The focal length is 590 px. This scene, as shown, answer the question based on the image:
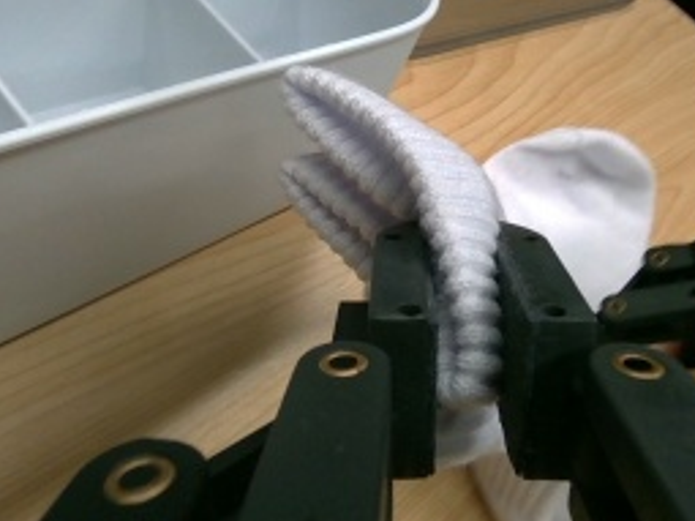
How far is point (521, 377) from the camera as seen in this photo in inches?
3.27

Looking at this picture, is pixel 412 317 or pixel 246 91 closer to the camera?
pixel 412 317

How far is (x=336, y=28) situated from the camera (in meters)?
0.295

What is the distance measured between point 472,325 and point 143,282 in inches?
7.42

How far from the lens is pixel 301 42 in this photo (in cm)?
31.6

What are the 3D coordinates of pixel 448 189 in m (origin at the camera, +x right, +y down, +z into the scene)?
(0.022, -0.015, 0.124)

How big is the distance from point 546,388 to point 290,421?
0.037 m

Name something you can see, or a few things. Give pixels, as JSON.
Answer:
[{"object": "sock", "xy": [421, 203]}]

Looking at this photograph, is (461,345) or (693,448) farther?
(461,345)

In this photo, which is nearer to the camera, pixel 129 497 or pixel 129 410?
pixel 129 497

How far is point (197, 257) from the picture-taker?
0.269 meters

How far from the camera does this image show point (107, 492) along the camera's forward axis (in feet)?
0.199

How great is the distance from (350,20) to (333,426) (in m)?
0.261

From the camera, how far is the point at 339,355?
7.8cm

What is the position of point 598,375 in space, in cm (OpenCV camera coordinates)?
(3.1, 1.4, 7.1)

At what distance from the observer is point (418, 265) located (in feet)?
0.322

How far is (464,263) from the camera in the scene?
0.341 ft

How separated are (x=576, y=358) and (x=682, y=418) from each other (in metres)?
0.018
